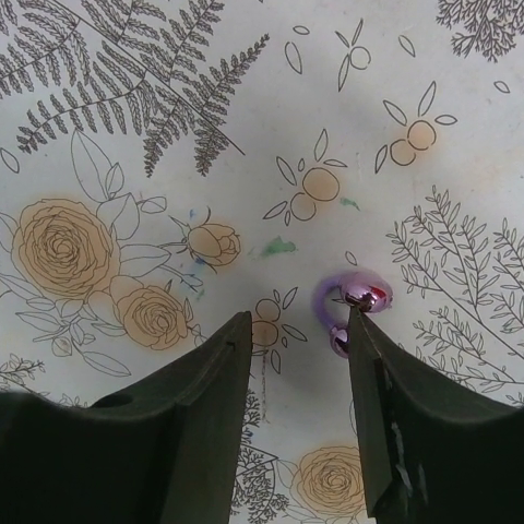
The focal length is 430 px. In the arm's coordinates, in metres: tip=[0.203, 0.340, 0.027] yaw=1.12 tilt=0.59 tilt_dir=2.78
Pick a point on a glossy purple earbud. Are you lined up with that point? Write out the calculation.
Glossy purple earbud: pixel (362, 289)
Where the gripper would land: (302, 308)
Offset right in the picture ≈ 0.022 m
Offset up in the picture ≈ 0.008 m
Picture right, in the arm's axes = (cos(yaw), sin(yaw)) = (cos(1.12), sin(1.12)) = (0.436, 0.900)
Picture up, in the arm's axes = (-sin(yaw), cos(yaw)) = (-0.900, 0.436)
Move = offset right × picture right + offset up × picture up = 0.022 × (0.436, 0.900) + 0.008 × (-0.900, 0.436) = (0.002, 0.023) m
Goal = tip + move = (0.203, 0.340) + (0.002, 0.023) = (0.205, 0.363) m
Distance to move = √(0.002² + 0.023²) = 0.023 m
Lined up (within 0.02 m)? 0.023 ≥ 0.02, so no
